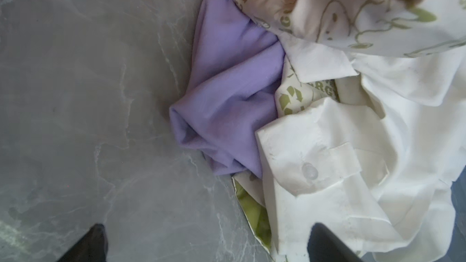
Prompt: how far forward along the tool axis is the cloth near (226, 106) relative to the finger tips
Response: Approximately 104 mm

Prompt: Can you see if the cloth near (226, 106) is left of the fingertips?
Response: No

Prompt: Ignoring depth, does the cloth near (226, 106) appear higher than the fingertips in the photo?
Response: Yes

